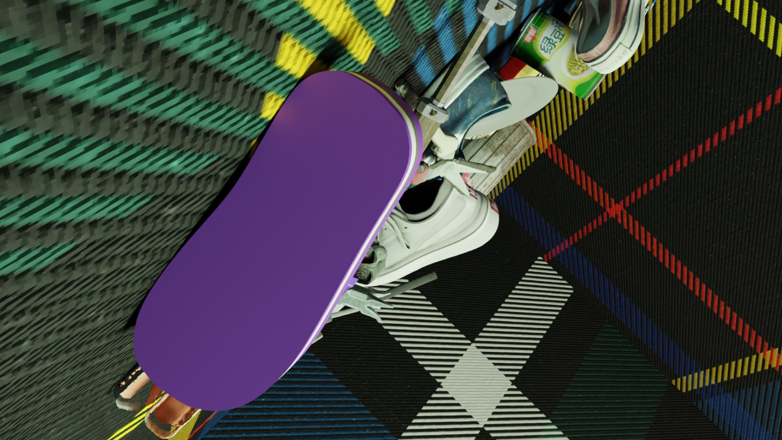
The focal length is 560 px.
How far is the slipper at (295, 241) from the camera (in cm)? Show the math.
Opposite edges: (389, 89), (171, 397)
True size across the line of sight ~ 26.0 cm
Size in pixels = sqrt((389 - 171)**2 + (397 - 89)**2) = 377 px
Depth = focal length * true size / size in pixels = 560 * 26.0 / 377 = 38.6 cm
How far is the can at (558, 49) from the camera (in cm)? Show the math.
Opposite edges: (522, 28), (602, 79)
True size across the line of sight ~ 12.4 cm
Size in pixels = sqrt((602 - 522)**2 + (79 - 28)**2) = 95 px
Depth = focal length * true size / size in pixels = 560 * 12.4 / 95 = 73.1 cm
